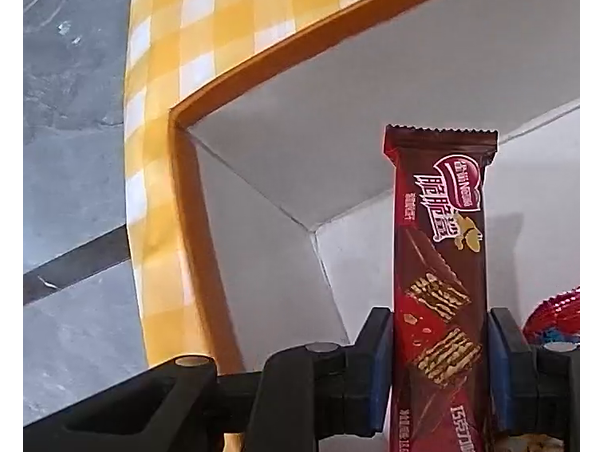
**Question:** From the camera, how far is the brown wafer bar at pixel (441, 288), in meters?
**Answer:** Maybe 0.142 m.

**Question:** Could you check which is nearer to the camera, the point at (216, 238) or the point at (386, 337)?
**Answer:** The nearer one is the point at (386, 337).

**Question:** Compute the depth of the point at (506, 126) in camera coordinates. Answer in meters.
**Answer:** Somewhere near 0.243 m.

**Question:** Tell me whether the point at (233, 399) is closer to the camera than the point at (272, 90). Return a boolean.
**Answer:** True

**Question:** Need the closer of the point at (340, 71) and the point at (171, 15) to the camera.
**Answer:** The nearer one is the point at (340, 71).

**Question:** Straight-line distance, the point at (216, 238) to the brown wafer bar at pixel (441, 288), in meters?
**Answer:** The distance is about 0.073 m.

